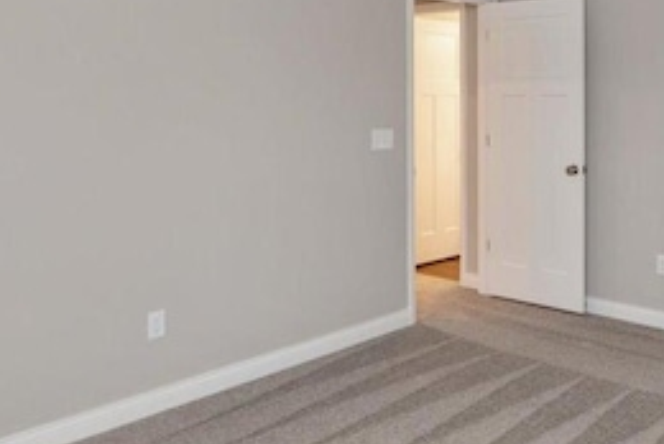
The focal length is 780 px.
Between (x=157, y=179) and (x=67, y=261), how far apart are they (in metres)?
0.50

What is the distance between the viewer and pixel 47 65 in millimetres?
3445

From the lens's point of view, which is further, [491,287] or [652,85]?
[491,287]

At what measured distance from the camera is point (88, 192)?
143 inches

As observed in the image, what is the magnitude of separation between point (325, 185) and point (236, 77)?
81cm

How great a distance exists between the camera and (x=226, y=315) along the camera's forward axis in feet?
13.6

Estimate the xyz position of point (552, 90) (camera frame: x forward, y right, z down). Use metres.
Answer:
(4.86, 1.44, -0.86)

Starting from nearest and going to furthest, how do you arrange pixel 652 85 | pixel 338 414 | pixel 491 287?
pixel 338 414 < pixel 652 85 < pixel 491 287

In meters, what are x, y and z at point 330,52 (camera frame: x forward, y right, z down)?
(4.36, 0.01, -0.96)

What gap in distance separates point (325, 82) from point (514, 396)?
195 centimetres

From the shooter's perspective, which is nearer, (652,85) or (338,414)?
(338,414)

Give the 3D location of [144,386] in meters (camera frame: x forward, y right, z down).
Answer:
(3.93, -0.80, 0.72)

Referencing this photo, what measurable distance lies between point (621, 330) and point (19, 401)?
10.3ft

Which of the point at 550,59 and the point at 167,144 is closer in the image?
the point at 167,144

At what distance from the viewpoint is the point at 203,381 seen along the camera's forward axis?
409cm

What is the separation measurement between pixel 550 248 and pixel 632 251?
1.86 ft

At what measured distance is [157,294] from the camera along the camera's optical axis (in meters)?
3.91

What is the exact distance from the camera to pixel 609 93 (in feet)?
15.4

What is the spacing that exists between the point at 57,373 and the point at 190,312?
24.0 inches

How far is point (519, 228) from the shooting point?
17.3ft

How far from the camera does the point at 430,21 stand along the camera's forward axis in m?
6.58

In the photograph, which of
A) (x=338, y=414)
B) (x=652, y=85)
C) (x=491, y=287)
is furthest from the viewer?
(x=491, y=287)

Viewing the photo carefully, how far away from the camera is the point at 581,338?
4.51 m
